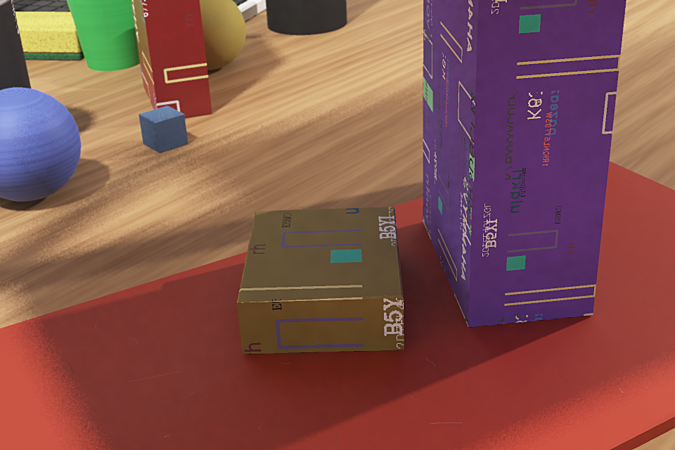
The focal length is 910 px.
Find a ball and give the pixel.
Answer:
(35, 145)

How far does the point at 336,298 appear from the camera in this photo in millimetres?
376

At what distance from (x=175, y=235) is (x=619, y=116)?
320mm

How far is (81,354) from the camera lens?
0.396 metres

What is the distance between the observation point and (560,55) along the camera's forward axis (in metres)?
0.347

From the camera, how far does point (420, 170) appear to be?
564 millimetres

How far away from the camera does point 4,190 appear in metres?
0.521

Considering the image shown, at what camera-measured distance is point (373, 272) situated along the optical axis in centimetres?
39.3

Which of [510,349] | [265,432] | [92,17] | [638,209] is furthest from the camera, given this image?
[92,17]

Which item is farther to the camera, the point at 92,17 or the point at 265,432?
the point at 92,17

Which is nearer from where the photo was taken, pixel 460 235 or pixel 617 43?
pixel 617 43

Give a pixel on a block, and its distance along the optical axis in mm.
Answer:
[163, 129], 600 mm

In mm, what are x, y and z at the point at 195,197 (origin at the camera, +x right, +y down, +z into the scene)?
(-85, -17, 543)

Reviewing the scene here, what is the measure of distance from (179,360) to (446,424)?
0.386 feet

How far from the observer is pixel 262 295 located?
38.0cm

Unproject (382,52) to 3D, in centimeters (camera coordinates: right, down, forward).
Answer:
(3.8, -14.7, 78.0)

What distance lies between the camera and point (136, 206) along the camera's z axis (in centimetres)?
53.6

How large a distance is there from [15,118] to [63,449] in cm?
23.3
